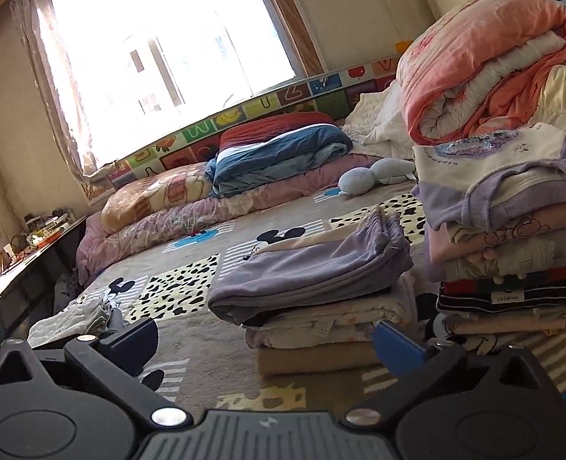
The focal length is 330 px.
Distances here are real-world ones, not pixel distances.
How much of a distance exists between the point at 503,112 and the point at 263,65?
1.354 meters

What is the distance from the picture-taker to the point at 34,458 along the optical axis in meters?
0.032

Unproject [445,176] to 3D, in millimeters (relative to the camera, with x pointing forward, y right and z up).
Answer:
(346, 187, 62)

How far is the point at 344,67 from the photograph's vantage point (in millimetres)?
1534

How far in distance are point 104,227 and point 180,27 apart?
115.7cm

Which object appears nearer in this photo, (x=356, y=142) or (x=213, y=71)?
(x=356, y=142)

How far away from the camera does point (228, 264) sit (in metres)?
0.907

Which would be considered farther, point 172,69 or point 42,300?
point 42,300

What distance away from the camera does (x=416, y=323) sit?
42.6cm

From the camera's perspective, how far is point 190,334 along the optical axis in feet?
2.109

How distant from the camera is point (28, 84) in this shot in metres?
1.474

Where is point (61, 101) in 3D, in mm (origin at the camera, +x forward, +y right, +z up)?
(1422, -1198, 726)

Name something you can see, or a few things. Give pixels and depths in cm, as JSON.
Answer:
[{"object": "cluttered desk", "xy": [13, 254], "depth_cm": 149.1}]

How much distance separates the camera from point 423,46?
2.605 ft

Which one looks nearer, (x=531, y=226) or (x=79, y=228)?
(x=531, y=226)

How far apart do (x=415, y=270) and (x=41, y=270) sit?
239.1 cm

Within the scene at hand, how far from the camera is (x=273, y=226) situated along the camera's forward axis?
1.045 metres

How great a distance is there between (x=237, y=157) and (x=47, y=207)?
147.6 cm
